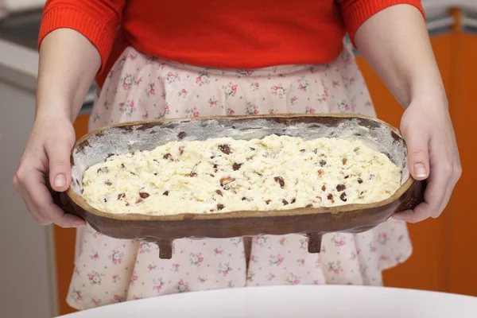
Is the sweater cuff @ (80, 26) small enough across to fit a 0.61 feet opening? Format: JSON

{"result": true}

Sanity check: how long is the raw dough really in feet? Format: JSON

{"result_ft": 1.3}

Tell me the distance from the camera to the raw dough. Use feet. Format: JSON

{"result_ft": 3.9}

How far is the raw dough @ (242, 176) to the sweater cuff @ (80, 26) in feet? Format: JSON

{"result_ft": 1.0}

